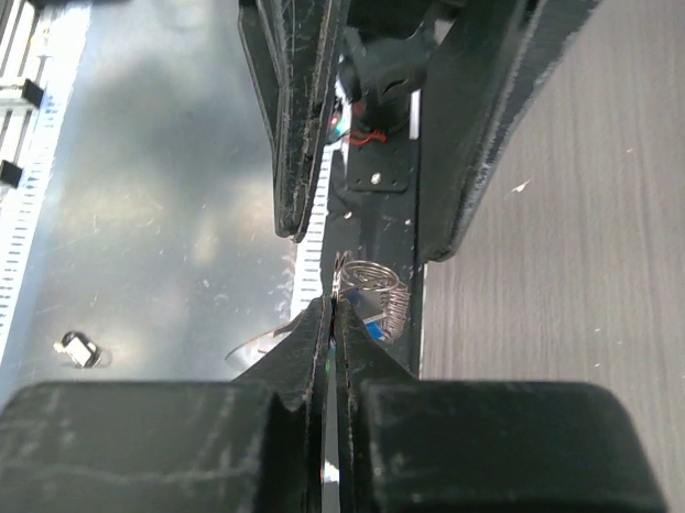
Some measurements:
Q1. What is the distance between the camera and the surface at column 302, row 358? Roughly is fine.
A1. 9 cm

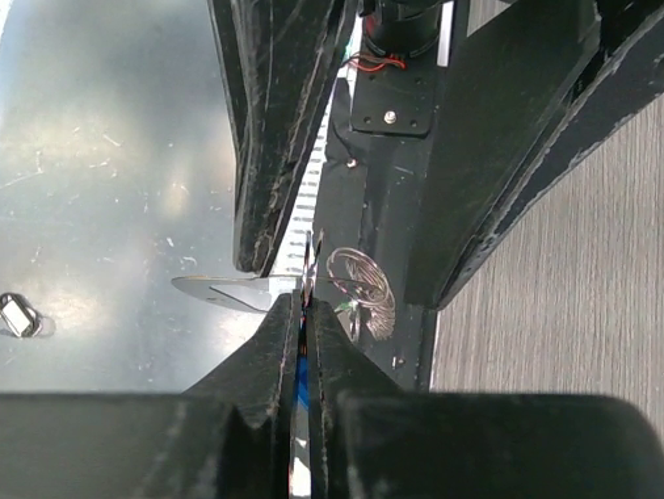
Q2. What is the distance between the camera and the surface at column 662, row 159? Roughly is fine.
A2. 42 cm

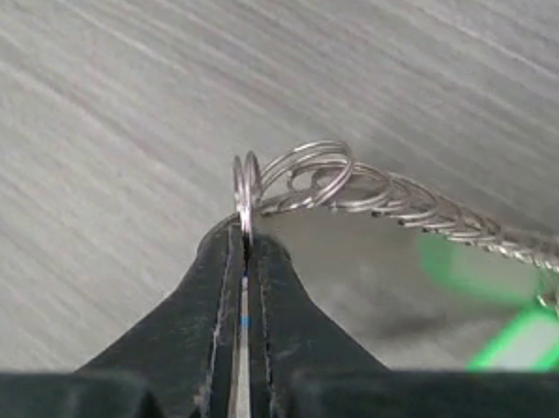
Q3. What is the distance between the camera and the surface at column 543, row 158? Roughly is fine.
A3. 26 cm

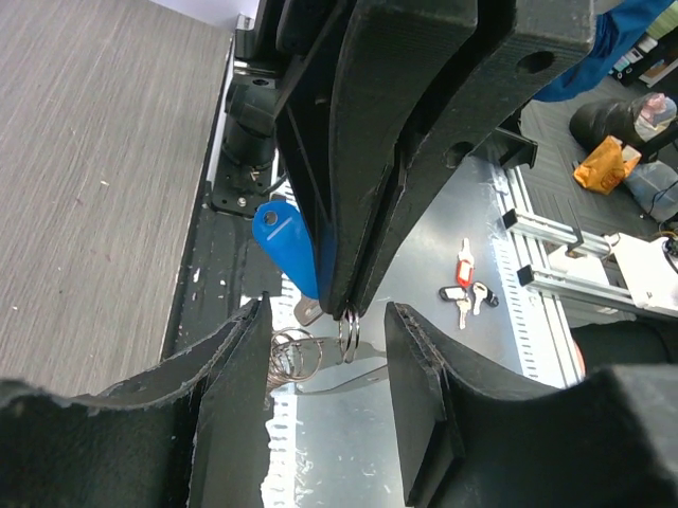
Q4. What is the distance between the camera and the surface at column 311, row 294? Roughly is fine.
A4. 17 cm

